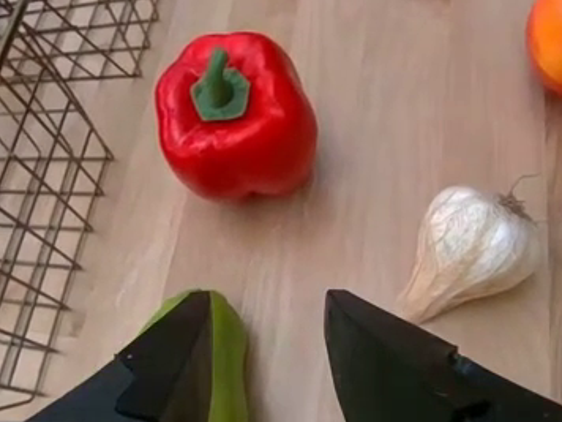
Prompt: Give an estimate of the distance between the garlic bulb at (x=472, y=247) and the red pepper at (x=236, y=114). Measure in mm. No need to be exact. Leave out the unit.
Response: 114

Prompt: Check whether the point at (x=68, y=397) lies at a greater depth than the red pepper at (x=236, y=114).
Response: No.

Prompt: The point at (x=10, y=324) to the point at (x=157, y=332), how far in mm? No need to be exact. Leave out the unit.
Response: 262

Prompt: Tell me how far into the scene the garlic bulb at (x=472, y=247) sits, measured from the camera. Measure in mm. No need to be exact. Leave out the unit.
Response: 213

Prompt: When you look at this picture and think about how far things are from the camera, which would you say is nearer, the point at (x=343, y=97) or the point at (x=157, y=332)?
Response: point at (x=157, y=332)

